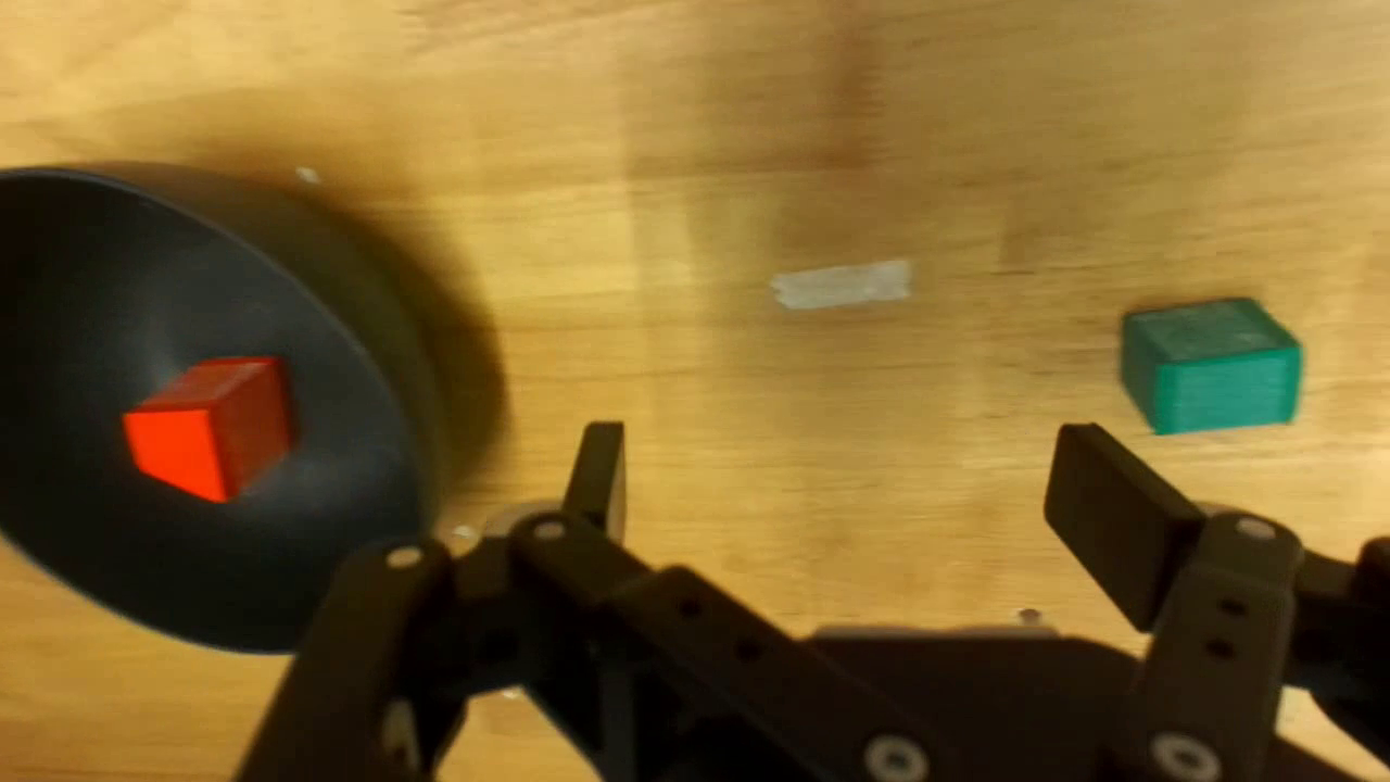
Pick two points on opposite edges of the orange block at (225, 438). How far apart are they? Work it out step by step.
Actual size: about 4.2 cm
Opposite edges: (182, 377), (254, 480)
Size in pixels = sqrt((254 - 182)^2 + (480 - 377)^2) = 126 px
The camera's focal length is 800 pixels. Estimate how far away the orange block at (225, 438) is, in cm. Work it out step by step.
Depth = focal length * actual size / size in pixels = 800 * 4.2 / 126 = 26.7 cm
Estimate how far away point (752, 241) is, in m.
0.245
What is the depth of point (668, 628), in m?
0.087
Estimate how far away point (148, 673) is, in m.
0.408
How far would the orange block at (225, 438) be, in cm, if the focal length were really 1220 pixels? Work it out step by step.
Depth = focal length * actual size / size in pixels = 1220 * 4.2 / 126 = 40.7 cm
